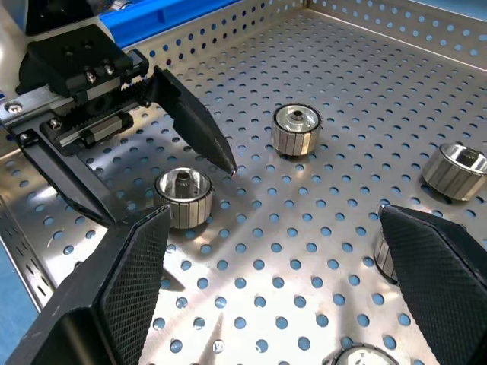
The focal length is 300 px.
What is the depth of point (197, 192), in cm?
18.1
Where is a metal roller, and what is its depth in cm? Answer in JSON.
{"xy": [297, 123], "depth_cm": 21.4}
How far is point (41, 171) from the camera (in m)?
0.135
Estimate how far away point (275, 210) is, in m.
0.200
